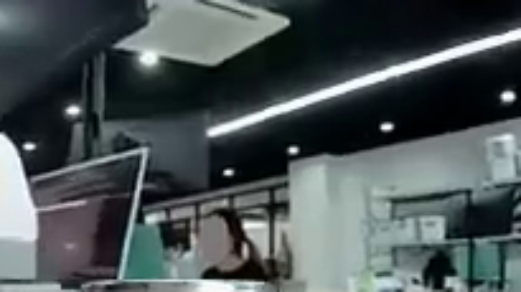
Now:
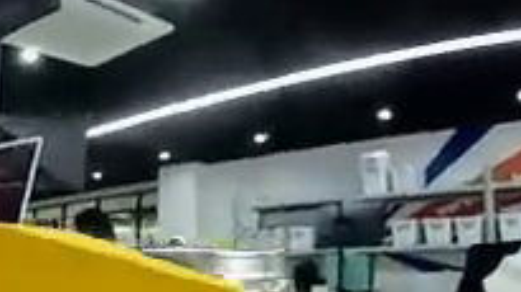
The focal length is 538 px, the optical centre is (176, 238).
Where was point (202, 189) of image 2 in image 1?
[332, 181]
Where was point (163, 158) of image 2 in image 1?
[292, 152]
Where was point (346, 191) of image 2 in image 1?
[475, 178]
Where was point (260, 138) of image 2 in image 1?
[386, 127]
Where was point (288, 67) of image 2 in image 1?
[405, 54]
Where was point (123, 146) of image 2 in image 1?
[249, 142]
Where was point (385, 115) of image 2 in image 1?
[508, 96]
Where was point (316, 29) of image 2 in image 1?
[430, 12]
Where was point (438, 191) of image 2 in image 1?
out of view
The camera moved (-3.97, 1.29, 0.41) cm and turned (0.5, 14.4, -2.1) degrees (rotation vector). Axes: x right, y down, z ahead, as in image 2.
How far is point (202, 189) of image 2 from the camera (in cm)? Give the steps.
Match in image 1: (332, 181)
Lens distortion: too large to triangulate
Depth by eye ≈ 591.8 cm
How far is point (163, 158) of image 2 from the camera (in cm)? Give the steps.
Match in image 1: (292, 152)
Lens distortion: small
Without the rotation = (292, 152) rotated by (-0.5, -14.4, 2.1) degrees = (158, 160)
Parallax in x = 158 − 163 = -5 px, too small to triangulate
Depth by eye ≈ 586.3 cm
